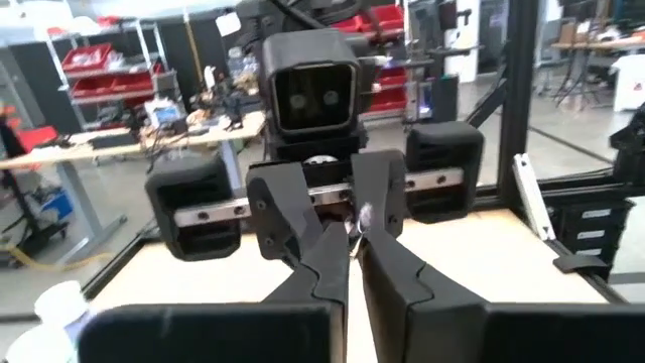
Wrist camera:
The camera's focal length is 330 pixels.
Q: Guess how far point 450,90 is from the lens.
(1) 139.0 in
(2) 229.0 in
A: 1
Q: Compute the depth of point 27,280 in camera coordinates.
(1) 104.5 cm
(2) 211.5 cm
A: 2
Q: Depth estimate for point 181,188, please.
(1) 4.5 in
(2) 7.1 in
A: 2
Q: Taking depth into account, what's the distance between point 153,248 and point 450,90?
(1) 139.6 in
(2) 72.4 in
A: 1
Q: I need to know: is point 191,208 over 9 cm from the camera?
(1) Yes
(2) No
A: 1
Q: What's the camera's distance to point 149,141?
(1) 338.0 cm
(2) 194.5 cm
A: 2
